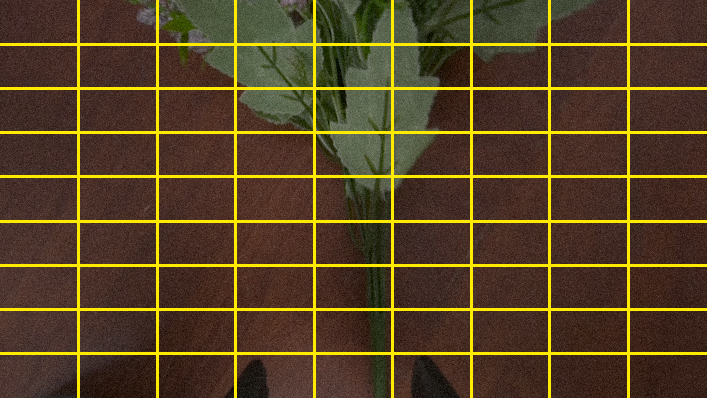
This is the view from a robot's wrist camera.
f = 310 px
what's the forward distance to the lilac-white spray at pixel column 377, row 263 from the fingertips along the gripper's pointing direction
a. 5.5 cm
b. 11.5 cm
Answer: a
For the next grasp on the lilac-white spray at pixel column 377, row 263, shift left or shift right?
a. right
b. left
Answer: a
